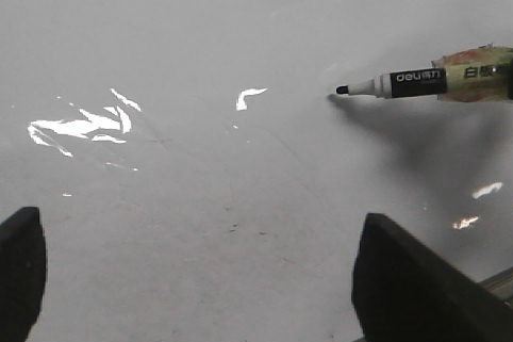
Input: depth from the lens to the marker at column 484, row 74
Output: 26.4 centimetres
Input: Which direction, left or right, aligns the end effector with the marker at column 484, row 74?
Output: Right
